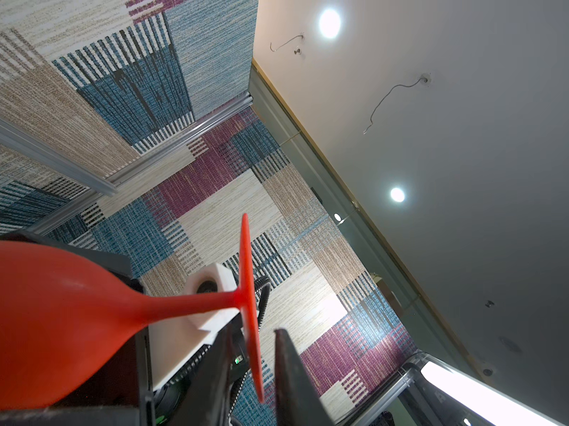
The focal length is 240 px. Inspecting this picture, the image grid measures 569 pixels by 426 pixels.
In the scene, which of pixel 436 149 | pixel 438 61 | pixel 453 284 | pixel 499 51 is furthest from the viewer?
pixel 453 284

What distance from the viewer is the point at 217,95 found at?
2.483 feet

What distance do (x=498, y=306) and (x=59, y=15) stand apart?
2.791m

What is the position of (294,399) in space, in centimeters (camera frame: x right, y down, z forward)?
(0.2, 4.5, 6.3)

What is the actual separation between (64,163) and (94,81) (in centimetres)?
20.0

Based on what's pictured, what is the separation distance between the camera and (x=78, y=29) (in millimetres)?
343

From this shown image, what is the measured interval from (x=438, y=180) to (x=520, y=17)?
918mm

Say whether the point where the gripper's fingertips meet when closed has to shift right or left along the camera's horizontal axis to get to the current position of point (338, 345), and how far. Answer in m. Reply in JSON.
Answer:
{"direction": "right", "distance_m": 0.182}

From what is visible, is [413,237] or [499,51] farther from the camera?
[413,237]

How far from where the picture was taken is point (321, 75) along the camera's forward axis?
2.111m

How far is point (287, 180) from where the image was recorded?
0.860 metres

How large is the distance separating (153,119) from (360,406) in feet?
3.422

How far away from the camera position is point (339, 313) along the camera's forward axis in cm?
83.1

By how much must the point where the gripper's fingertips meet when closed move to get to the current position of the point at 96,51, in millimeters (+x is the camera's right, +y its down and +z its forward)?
(-329, -324, 292)

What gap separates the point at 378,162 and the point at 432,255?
924 mm

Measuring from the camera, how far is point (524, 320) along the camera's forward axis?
1962 millimetres

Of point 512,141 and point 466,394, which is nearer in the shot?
point 466,394

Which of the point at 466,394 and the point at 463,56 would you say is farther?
the point at 463,56

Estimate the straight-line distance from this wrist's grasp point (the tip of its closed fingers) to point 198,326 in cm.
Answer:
7.3

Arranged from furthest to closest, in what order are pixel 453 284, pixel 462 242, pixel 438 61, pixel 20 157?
1. pixel 453 284
2. pixel 462 242
3. pixel 438 61
4. pixel 20 157

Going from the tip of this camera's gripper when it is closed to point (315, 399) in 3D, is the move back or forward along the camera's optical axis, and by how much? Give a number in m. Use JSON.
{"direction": "back", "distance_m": 0.033}

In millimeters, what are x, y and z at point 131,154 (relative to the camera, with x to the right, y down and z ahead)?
(-494, -178, 710)

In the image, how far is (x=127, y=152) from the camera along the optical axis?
2.245 feet

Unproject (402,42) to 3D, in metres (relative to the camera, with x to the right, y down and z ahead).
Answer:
(0.672, -0.932, 1.458)

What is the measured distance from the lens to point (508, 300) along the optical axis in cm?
195.9

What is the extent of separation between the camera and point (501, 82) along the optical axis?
1.243 m

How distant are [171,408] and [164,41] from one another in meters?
0.586
